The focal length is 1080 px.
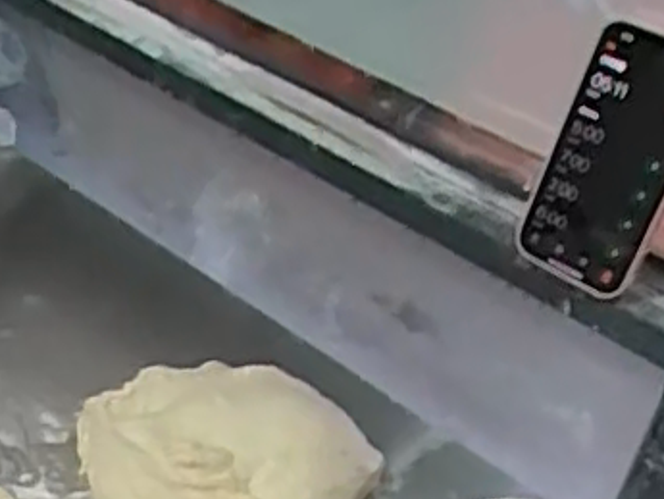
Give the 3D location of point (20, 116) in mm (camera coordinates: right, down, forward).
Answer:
(-299, -128, 1020)

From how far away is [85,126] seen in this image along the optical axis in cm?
97.9

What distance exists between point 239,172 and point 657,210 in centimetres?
33.5

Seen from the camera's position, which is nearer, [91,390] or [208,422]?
[208,422]

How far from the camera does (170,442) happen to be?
2.149 ft

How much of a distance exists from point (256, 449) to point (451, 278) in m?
0.183

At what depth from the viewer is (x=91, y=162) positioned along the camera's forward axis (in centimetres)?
98.5

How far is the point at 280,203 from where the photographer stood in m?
0.840

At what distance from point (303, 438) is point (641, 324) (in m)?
0.212

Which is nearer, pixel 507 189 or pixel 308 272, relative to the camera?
pixel 507 189

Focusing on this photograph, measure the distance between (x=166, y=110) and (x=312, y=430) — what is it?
1.036 ft

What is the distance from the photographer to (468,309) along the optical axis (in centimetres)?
74.4

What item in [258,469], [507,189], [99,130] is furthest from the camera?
[99,130]

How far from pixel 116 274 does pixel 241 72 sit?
8.54 inches

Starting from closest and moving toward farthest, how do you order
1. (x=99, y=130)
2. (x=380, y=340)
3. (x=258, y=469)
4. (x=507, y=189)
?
1. (x=258, y=469)
2. (x=507, y=189)
3. (x=380, y=340)
4. (x=99, y=130)

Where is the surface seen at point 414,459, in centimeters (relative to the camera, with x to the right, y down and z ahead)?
(5.7, 14.6, 75.2)

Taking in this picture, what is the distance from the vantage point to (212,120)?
81.1 cm

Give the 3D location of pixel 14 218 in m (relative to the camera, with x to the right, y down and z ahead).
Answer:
(-0.287, -0.028, 0.959)

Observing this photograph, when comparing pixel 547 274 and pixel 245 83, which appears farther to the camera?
pixel 245 83

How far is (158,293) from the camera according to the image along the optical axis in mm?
880

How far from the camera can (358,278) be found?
32.52 inches

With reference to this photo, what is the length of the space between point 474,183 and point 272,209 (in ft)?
0.615

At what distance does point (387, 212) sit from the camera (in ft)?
2.446
